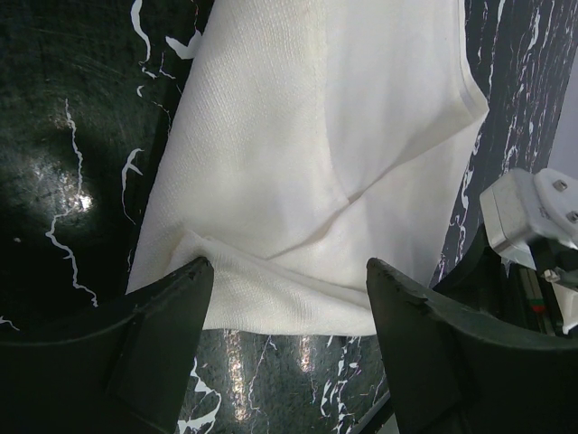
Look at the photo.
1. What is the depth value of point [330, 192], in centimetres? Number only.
19.4
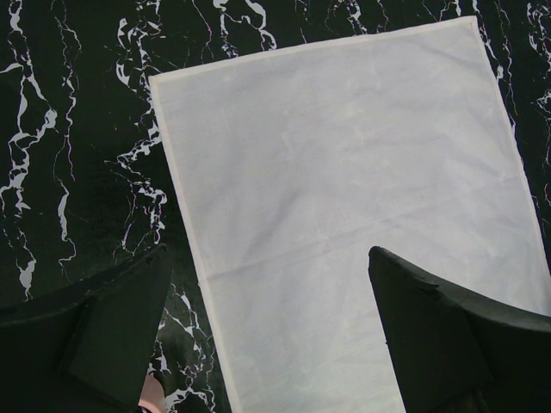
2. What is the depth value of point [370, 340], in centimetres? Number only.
41.2
